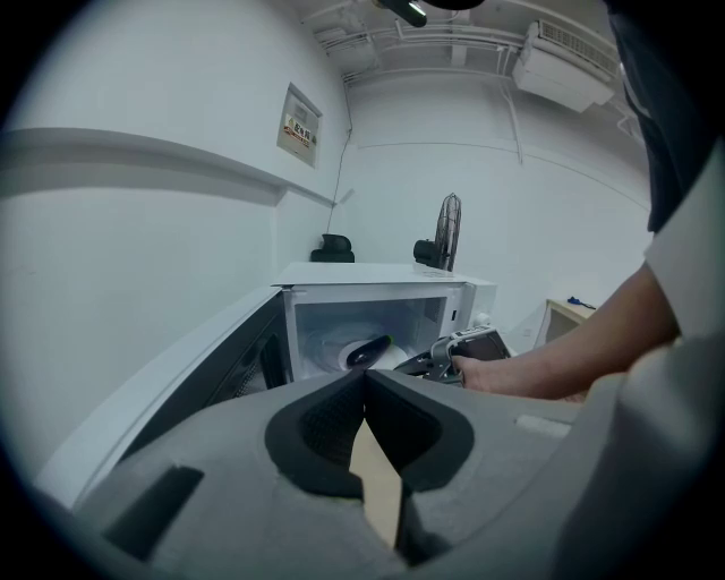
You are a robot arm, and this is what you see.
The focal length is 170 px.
The distance from the surface at (472, 264) to the surface at (253, 292) is 1.702m.
Comparing the surface at (474, 238) with the surface at (253, 292), the object at greater depth is the surface at (474, 238).
The distance between the lens and the surface at (487, 346) is 0.216m.
As far as I can tell, the surface at (472, 264) is 1.427m from the camera.
